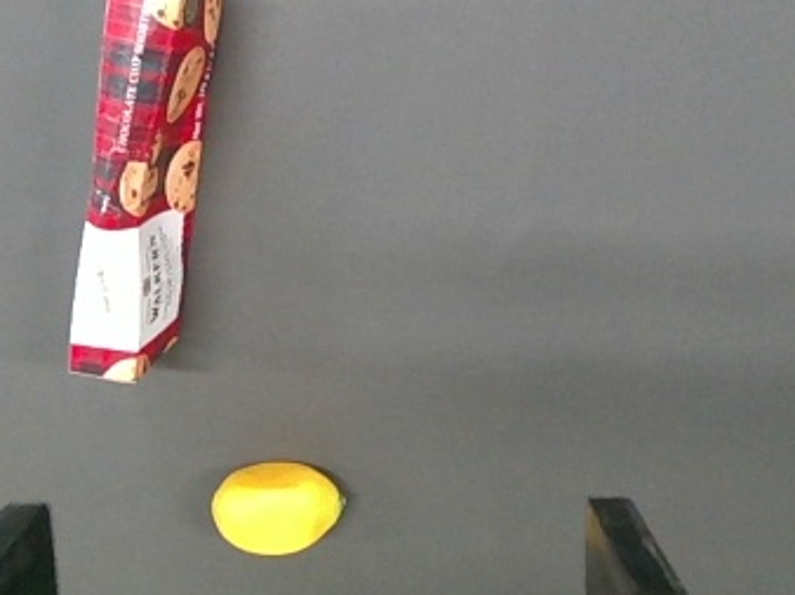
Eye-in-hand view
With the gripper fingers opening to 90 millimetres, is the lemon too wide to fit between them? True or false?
false
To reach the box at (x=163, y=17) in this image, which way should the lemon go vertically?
up
